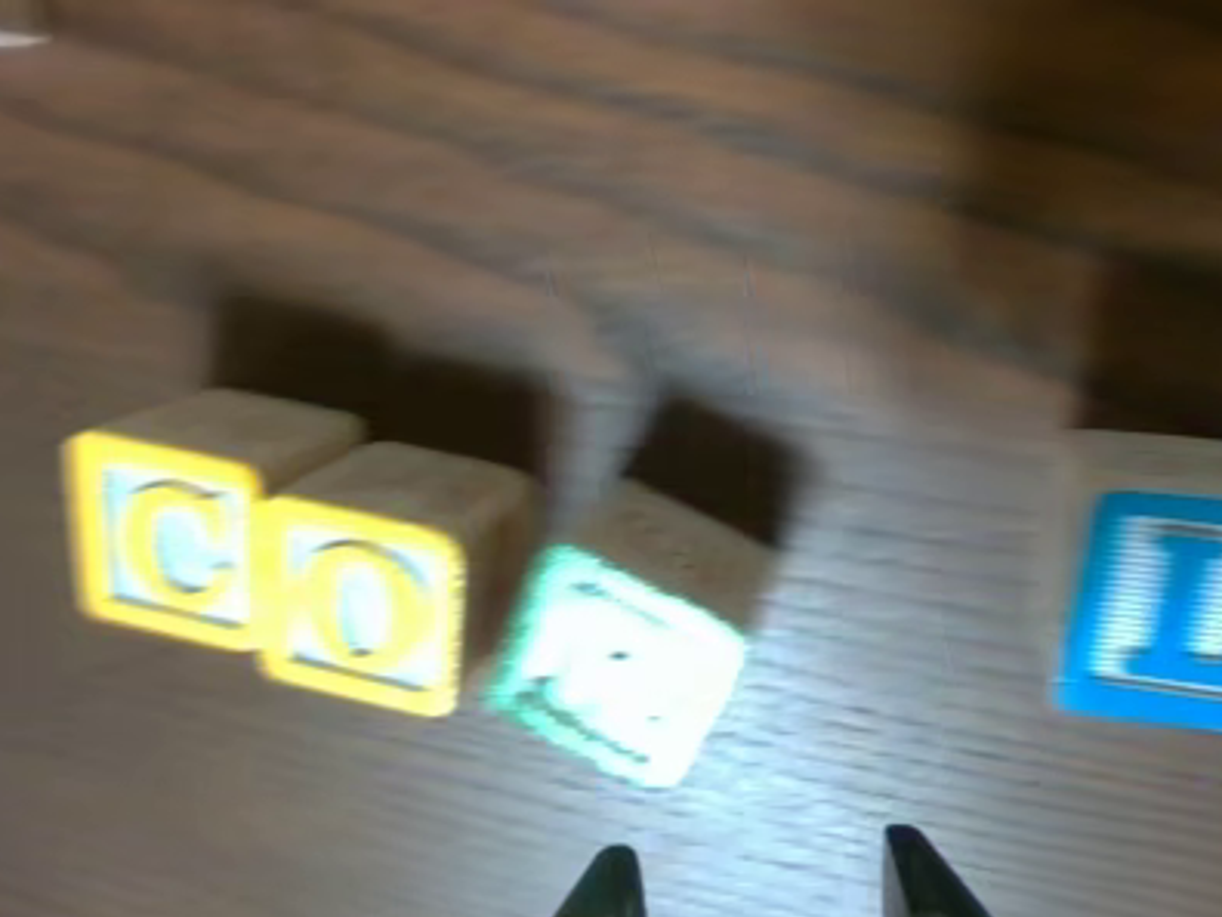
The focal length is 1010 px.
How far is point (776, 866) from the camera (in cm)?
18.2
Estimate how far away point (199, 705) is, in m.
0.194
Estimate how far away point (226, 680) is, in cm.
19.1
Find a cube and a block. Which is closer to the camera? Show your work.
Cube: pixel (396, 538), depth ≈ 13.8 cm
Block: pixel (1208, 544), depth ≈ 11.8 cm
Depths: 11.8 < 13.8
Closer: block
